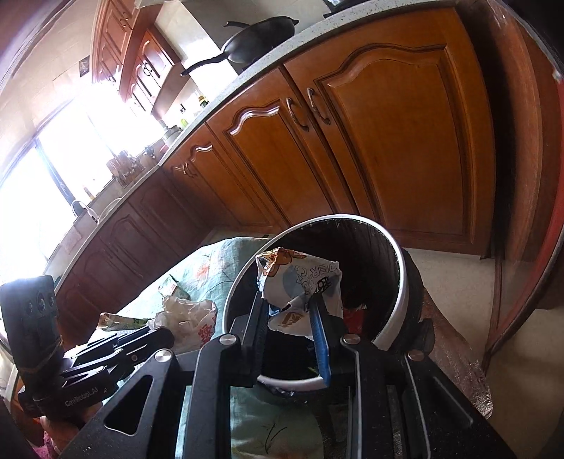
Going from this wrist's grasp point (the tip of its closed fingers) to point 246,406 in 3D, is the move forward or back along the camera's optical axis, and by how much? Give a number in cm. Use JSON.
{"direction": "forward", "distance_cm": 3.2}

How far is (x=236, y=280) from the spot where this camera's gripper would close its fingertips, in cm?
14.3

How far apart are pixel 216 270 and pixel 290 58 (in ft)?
1.60

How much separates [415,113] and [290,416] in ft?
1.79

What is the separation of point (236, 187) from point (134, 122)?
1562 mm

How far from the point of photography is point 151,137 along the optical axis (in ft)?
5.15

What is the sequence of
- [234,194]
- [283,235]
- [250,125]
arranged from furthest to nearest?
[234,194] > [250,125] > [283,235]

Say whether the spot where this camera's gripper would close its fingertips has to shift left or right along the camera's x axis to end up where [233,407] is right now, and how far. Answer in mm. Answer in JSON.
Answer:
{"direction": "left", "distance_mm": 52}

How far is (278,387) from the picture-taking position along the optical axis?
139 mm

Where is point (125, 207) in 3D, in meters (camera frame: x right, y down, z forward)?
(-1.091, -0.236, 1.163)

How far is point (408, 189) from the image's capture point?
1.620ft

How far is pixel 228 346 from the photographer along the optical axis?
7.4 centimetres

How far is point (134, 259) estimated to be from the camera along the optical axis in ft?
4.09

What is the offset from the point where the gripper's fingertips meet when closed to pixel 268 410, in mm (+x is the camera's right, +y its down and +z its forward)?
(-19, 127, 37)

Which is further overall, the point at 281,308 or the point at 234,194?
the point at 234,194

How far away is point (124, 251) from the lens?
1.19 m

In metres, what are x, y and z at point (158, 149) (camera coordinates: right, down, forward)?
(-1.101, -0.801, 1.512)

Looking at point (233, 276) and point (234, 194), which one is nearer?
point (233, 276)

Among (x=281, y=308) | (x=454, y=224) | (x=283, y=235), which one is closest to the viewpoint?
(x=281, y=308)

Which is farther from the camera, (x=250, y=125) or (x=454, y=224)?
(x=250, y=125)

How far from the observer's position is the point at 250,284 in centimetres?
26.5

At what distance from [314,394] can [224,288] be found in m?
0.20

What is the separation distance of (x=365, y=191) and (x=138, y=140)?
2001mm

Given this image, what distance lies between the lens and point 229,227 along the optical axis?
1407 mm

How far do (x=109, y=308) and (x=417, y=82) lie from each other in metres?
1.93

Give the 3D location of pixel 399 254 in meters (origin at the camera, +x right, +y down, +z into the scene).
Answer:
(0.093, 0.009, 0.162)

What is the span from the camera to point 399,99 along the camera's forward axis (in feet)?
1.08
